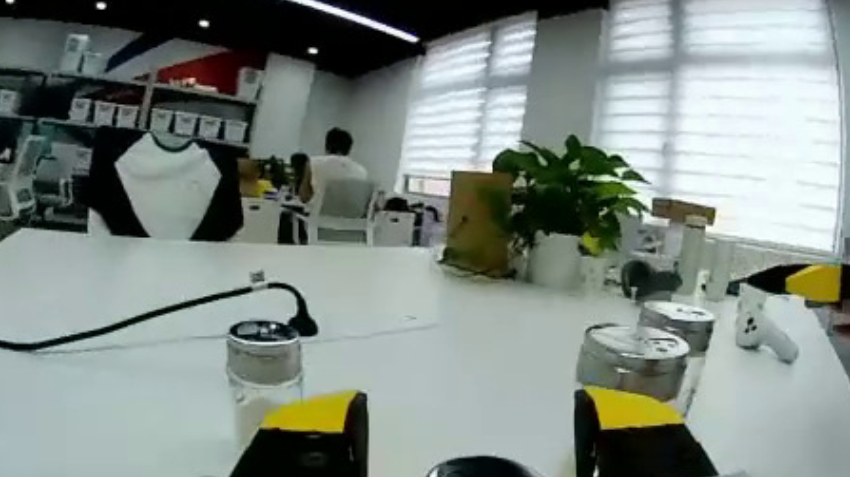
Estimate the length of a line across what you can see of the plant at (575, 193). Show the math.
Actual span ≈ 28.2 cm
Edges: (512, 198), (633, 190)
Span in the image = √((633 − 512)² + (198 − 190)²) = 121 px
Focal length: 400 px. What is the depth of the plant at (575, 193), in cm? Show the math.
Distance from the camera = focal length × actual span ÷ span in the image = 400 × 28.2 ÷ 121 = 93.2 cm
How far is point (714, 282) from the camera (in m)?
0.942
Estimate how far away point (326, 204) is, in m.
2.545
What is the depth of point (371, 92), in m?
4.973
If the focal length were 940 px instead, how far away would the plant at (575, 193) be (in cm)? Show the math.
Distance from the camera = focal length × actual span ÷ span in the image = 940 × 28.2 ÷ 121 = 219.1 cm
